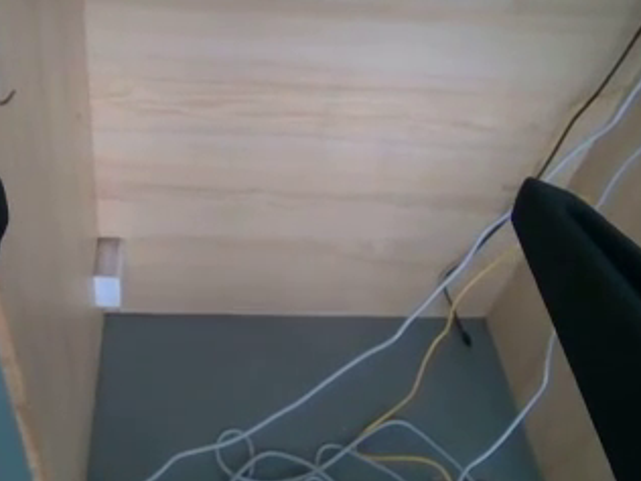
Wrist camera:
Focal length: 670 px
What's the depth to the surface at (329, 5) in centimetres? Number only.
81.7

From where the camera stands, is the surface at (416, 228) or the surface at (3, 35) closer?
surface at (3, 35)

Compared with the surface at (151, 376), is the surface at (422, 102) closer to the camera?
yes

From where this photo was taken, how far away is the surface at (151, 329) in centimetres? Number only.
116.1

